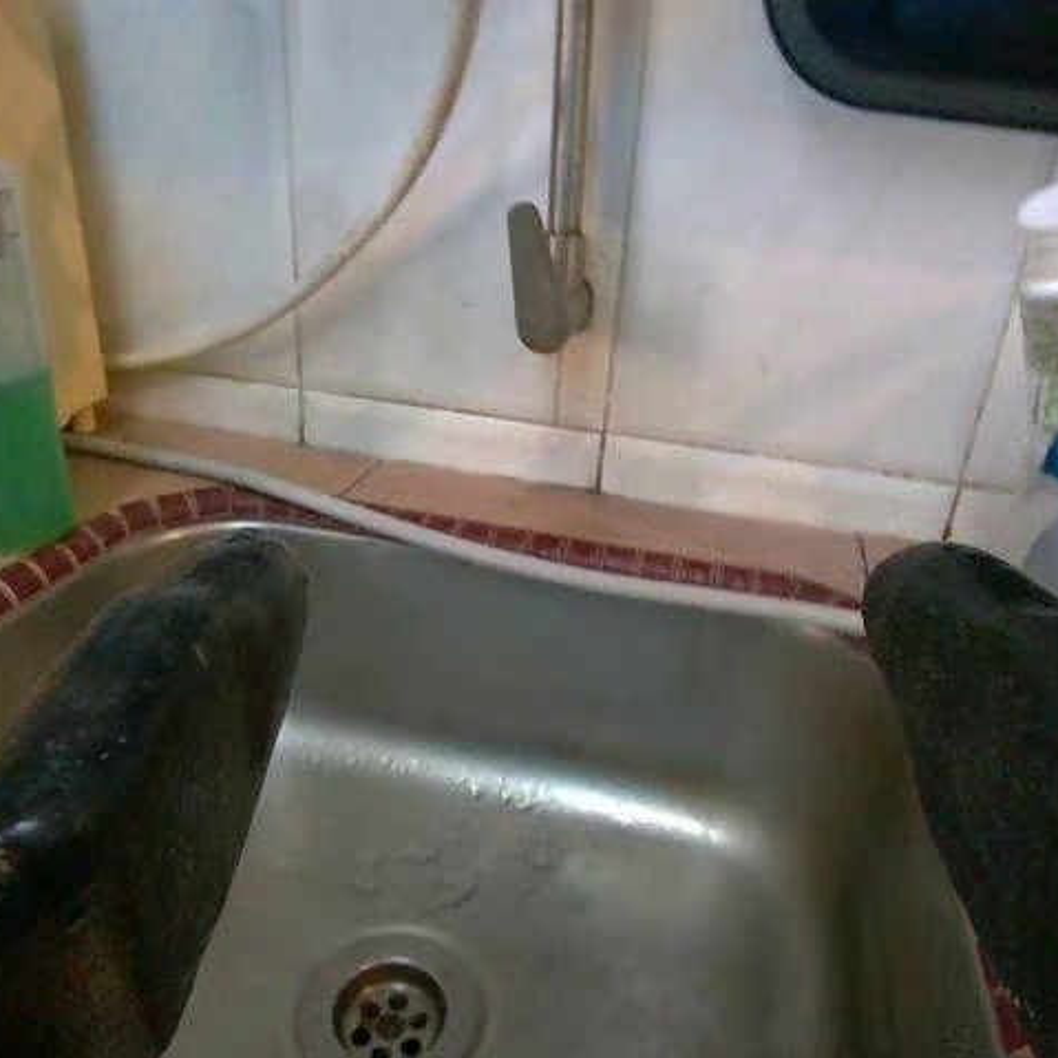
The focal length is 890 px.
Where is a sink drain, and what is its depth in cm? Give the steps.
Location: (385, 999)
Endpoints: (303, 996), (478, 996)
Size in the image = 478 − 303 = 175 px
Real size ≈ 8.0 cm
Distance = focal length × real size / size in the image = 890 × 8.0 / 175 = 40.7 cm
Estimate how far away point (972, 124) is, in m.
0.402
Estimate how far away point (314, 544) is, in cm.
47.8
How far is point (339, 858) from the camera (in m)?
0.470
